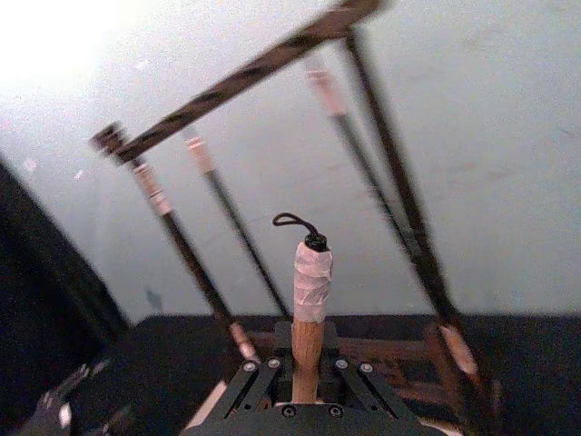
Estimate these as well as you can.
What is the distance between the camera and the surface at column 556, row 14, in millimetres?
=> 261 millimetres, roughly.
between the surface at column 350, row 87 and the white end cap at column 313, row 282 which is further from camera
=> That would be the surface at column 350, row 87.
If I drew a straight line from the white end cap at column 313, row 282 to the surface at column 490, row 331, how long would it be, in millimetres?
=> ~351 millimetres
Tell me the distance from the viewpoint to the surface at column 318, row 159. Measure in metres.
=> Approximately 0.427 metres.
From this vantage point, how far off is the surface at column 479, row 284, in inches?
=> Approximately 15.8 inches.
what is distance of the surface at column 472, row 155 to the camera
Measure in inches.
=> About 13.3 inches.
